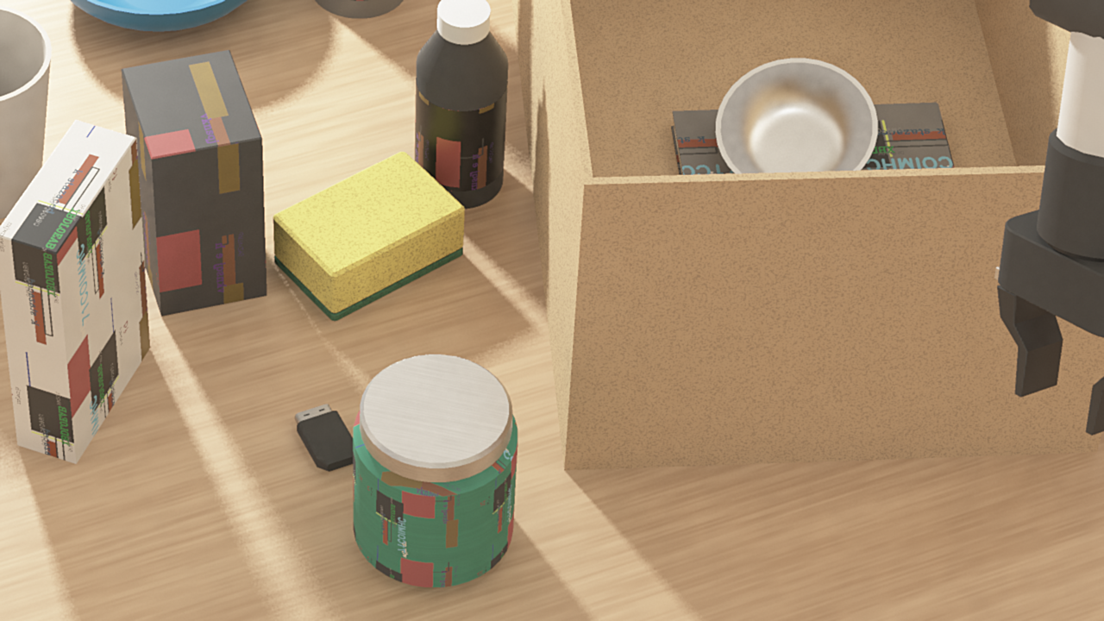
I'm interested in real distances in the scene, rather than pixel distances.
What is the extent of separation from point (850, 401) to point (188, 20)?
0.497 meters

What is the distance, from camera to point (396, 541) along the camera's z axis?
1.739 m

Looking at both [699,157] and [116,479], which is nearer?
[116,479]

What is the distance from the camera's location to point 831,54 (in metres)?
2.072

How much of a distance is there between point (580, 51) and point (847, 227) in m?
0.399

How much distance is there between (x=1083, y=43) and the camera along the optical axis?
1.371 metres

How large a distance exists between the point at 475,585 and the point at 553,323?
6.94 inches

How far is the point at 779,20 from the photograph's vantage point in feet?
6.865

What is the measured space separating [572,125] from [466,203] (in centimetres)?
25.1

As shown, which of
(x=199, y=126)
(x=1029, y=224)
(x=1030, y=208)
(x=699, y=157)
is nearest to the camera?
(x=1029, y=224)

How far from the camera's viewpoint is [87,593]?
175.5 cm

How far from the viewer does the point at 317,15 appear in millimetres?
2082

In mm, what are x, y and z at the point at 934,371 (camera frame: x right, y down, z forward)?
(207, 33, 1794)

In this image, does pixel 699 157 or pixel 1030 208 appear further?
pixel 699 157

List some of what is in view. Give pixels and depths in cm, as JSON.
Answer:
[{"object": "sponge", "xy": [368, 235], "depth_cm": 189.3}, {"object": "bowl", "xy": [796, 120], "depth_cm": 198.7}]

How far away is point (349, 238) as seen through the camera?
1.891 meters

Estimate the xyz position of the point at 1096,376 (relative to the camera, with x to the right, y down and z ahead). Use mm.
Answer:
(297, 36, 1808)

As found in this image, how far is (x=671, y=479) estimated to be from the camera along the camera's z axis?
1828mm
